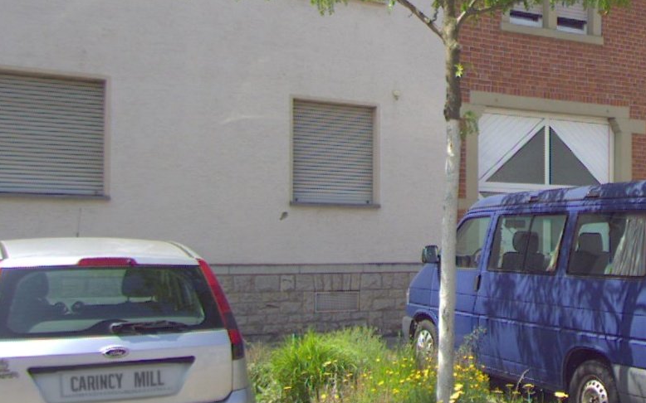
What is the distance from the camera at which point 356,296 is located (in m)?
12.3

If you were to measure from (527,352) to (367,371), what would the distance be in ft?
4.58

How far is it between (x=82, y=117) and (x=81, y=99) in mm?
219

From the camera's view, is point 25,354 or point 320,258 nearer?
point 25,354

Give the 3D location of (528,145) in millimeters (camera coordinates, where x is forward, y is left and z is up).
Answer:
(13862, -3563, 947)

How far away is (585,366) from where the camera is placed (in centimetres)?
599

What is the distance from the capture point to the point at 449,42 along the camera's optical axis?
5.51m

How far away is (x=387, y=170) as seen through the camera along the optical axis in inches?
498

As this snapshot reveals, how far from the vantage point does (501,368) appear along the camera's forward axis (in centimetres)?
713

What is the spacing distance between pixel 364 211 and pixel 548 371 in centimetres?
628

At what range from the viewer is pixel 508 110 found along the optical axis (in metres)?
13.8

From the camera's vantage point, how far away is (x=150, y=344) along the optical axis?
447cm

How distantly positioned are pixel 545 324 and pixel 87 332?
3528 millimetres

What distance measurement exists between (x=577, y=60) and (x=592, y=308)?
362 inches

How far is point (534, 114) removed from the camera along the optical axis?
1392 centimetres

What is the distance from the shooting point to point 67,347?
436 centimetres

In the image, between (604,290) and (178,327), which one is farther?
(604,290)

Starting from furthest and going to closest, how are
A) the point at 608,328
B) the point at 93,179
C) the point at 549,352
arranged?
the point at 93,179
the point at 549,352
the point at 608,328

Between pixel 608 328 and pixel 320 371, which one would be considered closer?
pixel 608 328

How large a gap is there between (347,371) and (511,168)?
7621 mm

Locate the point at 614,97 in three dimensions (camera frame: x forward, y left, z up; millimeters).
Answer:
(14307, -5282, 1839)

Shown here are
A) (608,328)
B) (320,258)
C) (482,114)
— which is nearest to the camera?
(608,328)

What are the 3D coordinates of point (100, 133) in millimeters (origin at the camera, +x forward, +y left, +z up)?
(11215, 2768, 829)
